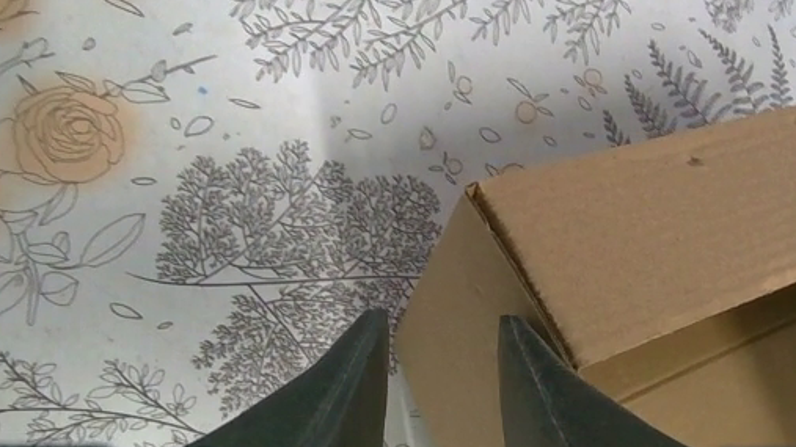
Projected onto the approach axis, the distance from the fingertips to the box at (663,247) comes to 1.9cm.
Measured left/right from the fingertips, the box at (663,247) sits 5.0cm to the right.
